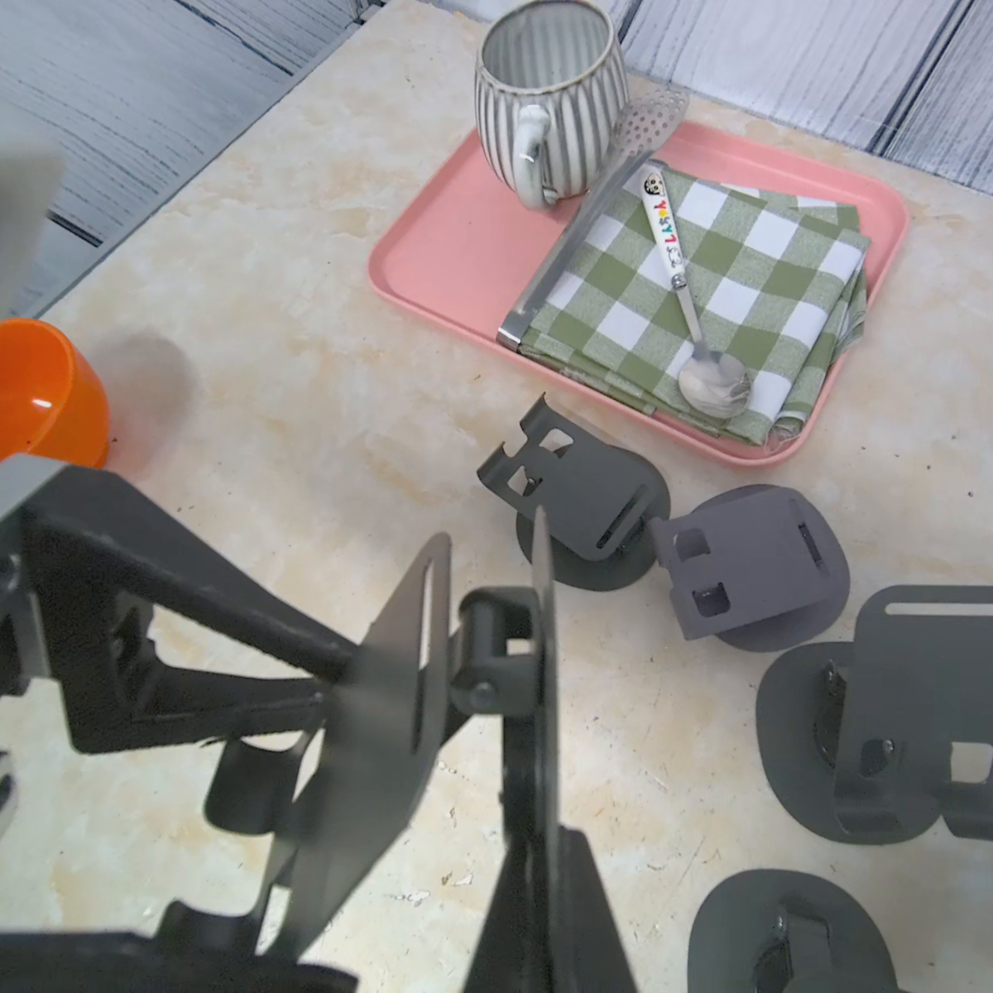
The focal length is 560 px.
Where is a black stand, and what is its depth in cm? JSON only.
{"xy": [600, 487], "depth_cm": 29.6}
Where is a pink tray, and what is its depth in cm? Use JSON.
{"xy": [462, 250], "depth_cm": 38.9}
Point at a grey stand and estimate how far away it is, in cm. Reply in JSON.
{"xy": [865, 712], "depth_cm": 19.0}
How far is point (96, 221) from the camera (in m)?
0.48
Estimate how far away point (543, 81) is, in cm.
36.2
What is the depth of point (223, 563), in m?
0.12
